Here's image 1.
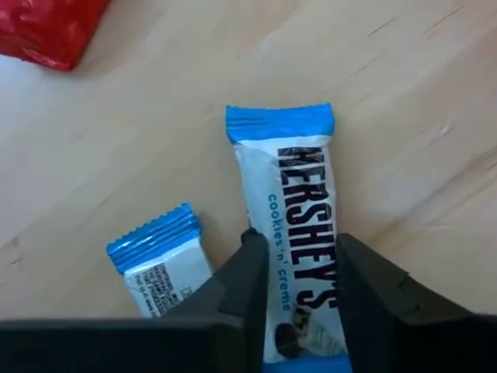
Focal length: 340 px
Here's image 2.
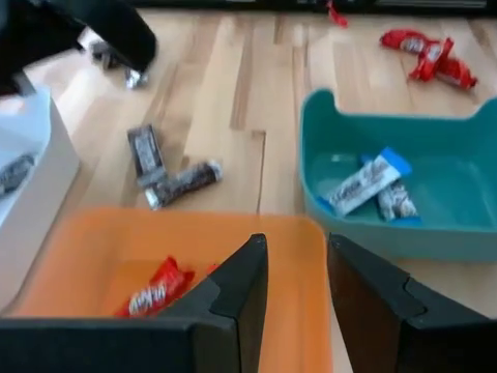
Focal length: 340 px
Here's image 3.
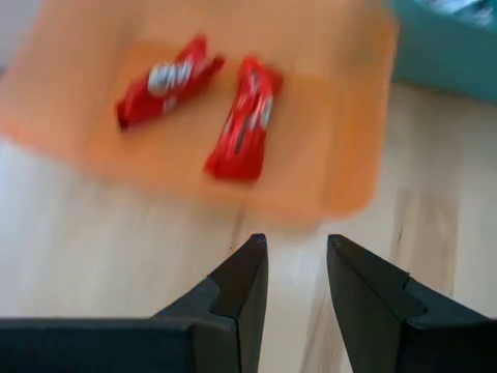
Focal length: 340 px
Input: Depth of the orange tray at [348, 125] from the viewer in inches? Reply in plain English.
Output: The distance between the lens and the orange tray at [348, 125] is 8.6 inches.
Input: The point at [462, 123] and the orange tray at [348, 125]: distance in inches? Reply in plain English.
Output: Going straight from the point at [462, 123] to the orange tray at [348, 125] covers 3.6 inches.
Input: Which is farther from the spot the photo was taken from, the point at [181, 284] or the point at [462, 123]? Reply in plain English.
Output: For the point at [181, 284] versus the point at [462, 123], the deeper object is the point at [462, 123].
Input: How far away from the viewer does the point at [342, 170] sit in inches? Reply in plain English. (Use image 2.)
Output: The range from the camera to the point at [342, 170] is 13.3 inches.
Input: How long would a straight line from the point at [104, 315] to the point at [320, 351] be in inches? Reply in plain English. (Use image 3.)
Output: Taking depth into account, the point at [104, 315] and the point at [320, 351] are 5.0 inches apart.
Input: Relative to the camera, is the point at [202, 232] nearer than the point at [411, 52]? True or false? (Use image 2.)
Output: true
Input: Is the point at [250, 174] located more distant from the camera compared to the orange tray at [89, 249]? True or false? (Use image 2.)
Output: true
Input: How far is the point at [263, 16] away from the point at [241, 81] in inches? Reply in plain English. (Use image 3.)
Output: From the point at [263, 16] to the point at [241, 81] it is 2.7 inches.
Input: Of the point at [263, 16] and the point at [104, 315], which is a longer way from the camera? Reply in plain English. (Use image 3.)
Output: Comparing the point at [104, 315] and the point at [263, 16], the more distant object is the point at [263, 16].
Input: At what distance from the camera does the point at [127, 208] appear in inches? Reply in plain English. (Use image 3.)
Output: Along the camera's viewing axis, the point at [127, 208] is 8.5 inches out.
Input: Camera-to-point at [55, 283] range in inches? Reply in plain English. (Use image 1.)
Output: The distance between the camera and the point at [55, 283] comes out to 4.9 inches.
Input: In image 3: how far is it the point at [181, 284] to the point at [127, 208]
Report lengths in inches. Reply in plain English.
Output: Measured in 3D, the distance from the point at [181, 284] to the point at [127, 208] is 2.3 inches.
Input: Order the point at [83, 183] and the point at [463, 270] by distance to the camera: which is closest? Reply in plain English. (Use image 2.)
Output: Between the point at [83, 183] and the point at [463, 270], the one more in the foreground is the point at [463, 270].
